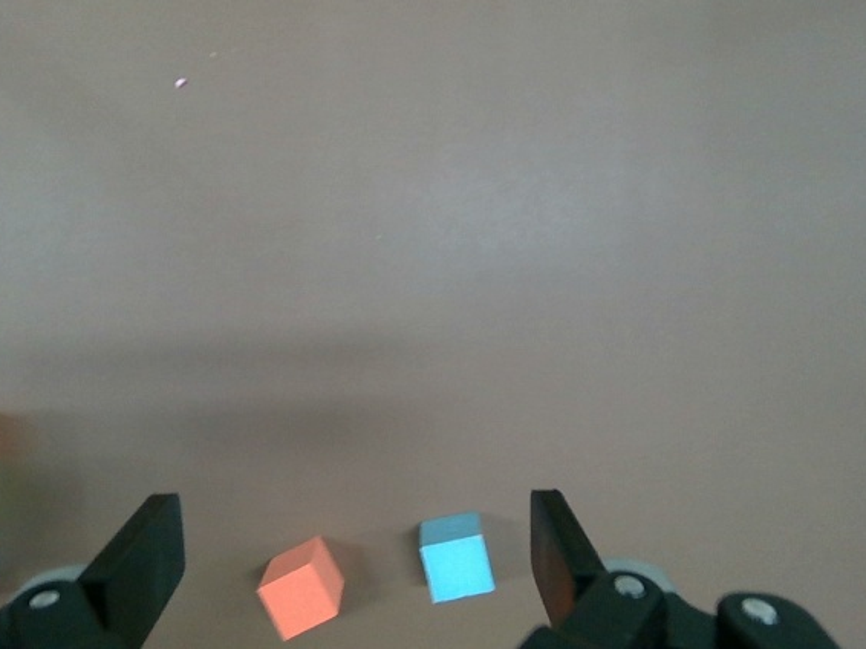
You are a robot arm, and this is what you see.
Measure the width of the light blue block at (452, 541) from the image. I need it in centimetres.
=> ~6.2 cm
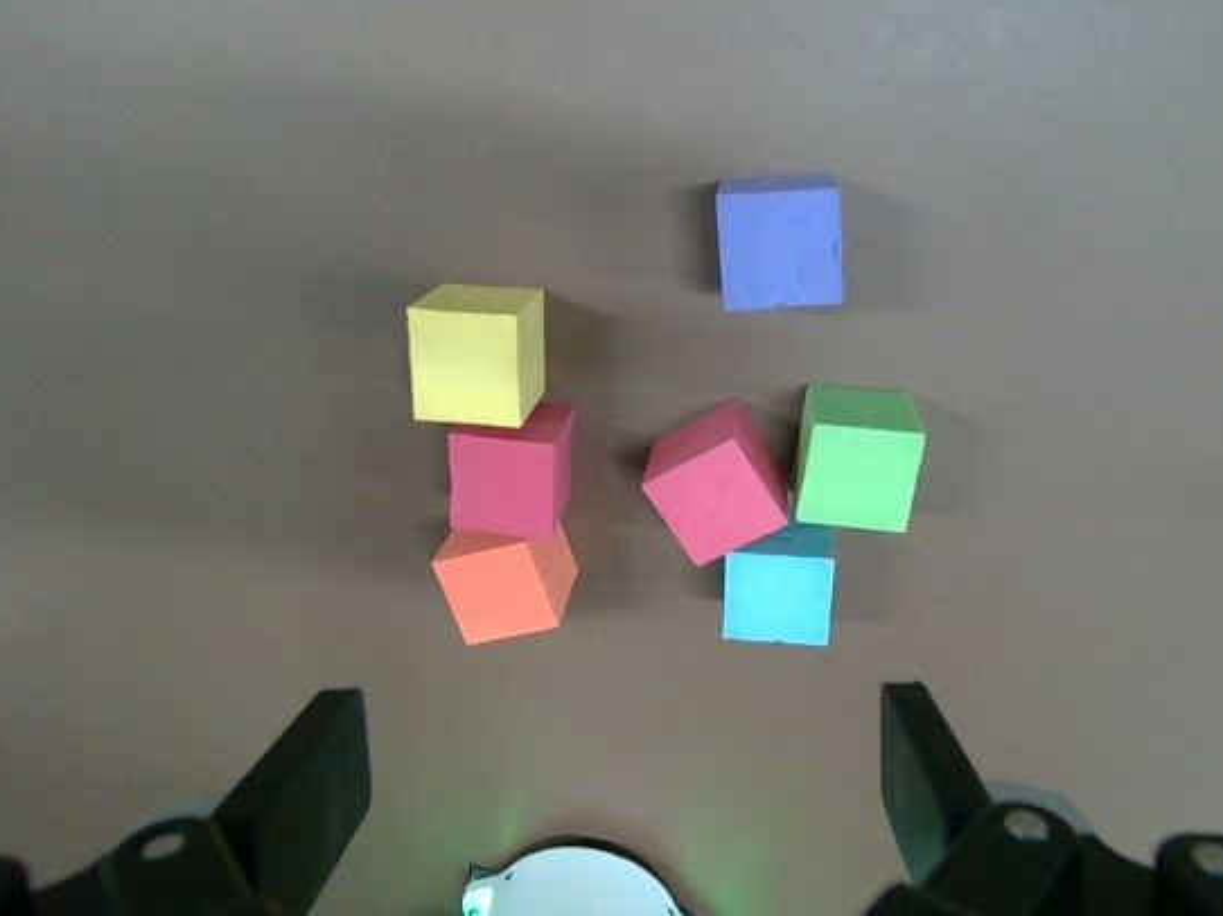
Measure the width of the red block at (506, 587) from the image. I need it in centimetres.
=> ~7.6 cm
